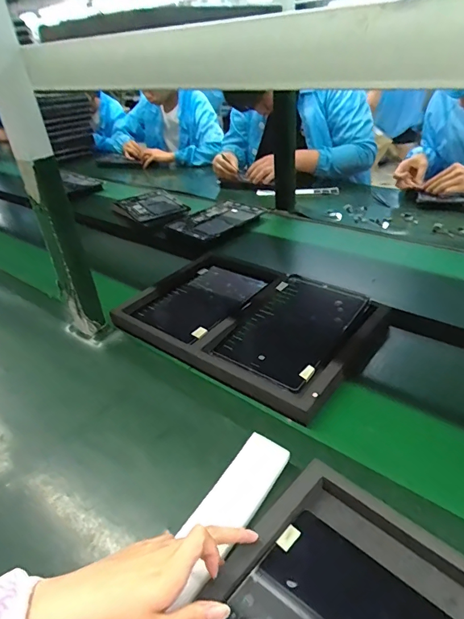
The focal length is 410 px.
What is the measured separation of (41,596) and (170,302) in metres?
0.543

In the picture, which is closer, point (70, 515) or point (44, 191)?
point (70, 515)

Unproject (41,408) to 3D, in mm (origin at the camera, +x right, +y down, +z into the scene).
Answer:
(-268, 139, 574)

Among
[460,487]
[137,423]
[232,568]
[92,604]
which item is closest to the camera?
[92,604]

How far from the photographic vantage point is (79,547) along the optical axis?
1.428ft

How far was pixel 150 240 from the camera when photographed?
3.223ft

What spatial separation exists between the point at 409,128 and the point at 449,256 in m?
1.578

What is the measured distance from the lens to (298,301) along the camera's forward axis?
2.469 ft

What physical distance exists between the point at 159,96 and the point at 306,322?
1.105 metres

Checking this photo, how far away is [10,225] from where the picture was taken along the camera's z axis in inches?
50.12

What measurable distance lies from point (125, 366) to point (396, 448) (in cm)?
40.4

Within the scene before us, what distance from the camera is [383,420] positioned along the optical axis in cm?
55.6

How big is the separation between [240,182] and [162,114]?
0.439 meters

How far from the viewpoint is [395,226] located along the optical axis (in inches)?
41.27

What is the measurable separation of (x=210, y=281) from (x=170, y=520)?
1.614 ft

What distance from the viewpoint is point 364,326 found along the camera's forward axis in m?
0.684

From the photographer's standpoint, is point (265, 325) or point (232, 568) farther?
point (265, 325)

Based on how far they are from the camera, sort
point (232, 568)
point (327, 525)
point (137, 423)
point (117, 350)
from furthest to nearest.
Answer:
point (117, 350) > point (137, 423) > point (327, 525) > point (232, 568)

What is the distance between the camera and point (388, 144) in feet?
7.325

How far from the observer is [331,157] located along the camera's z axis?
1341 mm

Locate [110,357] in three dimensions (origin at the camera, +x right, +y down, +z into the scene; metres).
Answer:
(-0.193, 0.077, 0.648)

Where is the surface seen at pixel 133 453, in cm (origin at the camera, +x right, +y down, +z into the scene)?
(-13.0, 18.9, 53.5)

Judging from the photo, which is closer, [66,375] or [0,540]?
[0,540]
